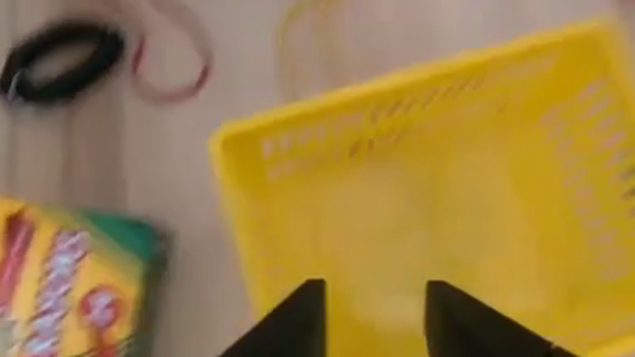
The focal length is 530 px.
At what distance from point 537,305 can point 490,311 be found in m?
0.155

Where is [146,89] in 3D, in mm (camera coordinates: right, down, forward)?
(-81, -42, 257)

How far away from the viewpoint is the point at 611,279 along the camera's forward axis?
22.5 cm

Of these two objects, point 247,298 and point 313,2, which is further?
point 313,2

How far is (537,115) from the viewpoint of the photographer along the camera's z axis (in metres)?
0.251

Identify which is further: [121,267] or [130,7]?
[130,7]

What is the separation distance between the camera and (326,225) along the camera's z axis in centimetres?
23.5

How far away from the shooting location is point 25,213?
0.683 feet

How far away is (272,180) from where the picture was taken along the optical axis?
0.234 metres

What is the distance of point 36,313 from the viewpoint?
19.5 centimetres

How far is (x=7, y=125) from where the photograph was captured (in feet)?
0.821

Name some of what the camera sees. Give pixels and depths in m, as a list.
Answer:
- yellow basket (457,228): 0.234 m

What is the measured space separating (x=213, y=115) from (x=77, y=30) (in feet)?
0.256

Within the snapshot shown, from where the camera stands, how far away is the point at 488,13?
0.890ft

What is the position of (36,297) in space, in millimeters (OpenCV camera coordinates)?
(-105, 45, 197)

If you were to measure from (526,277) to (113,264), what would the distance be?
0.171m

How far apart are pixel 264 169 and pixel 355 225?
48 millimetres

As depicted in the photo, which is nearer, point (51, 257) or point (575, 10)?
point (51, 257)
